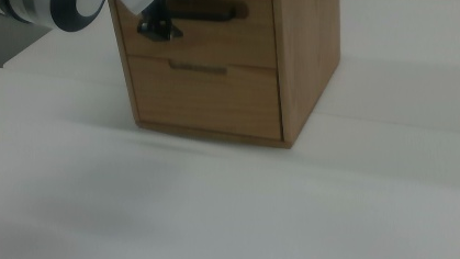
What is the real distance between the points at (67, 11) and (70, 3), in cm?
1.1
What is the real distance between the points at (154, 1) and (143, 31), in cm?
4.8
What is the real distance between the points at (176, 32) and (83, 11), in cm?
26.4
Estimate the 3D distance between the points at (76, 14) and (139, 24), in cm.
19.1
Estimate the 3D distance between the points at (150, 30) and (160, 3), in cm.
4.7
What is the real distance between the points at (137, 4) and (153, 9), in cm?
10.9
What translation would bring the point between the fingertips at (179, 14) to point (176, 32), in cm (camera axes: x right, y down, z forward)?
-0.4, 3.4, -3.1
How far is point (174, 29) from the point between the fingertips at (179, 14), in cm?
5.0
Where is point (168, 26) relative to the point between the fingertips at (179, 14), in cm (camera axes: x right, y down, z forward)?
-1.5, 3.0, -5.8
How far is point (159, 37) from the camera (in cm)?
106.1
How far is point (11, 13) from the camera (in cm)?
88.7
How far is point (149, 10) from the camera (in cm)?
101.7
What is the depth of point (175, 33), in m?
1.093
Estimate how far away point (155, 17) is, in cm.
105.6
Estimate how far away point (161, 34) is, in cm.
104.4
